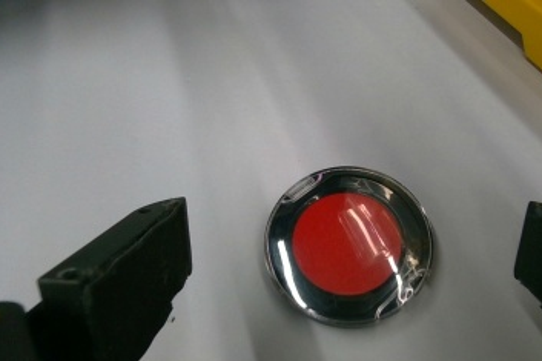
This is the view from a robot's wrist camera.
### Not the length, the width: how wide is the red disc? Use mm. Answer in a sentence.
For the red disc, the width is 40 mm.

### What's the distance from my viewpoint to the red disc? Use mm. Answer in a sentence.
The red disc sits 125 mm from the camera.

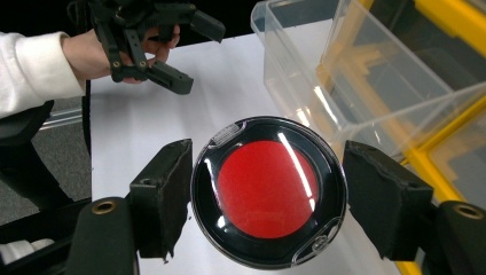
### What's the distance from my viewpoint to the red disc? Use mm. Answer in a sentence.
The red disc sits 83 mm from the camera.

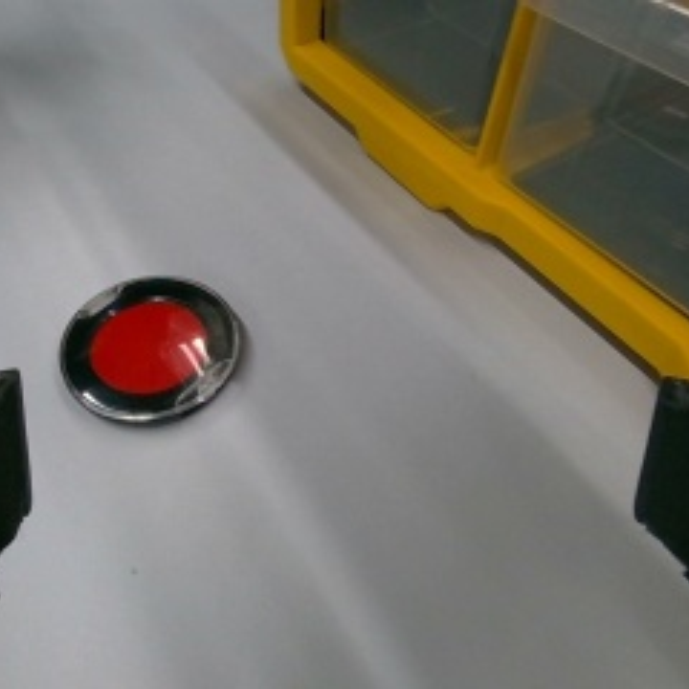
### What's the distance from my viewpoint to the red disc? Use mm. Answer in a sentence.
The red disc sits 217 mm from the camera.

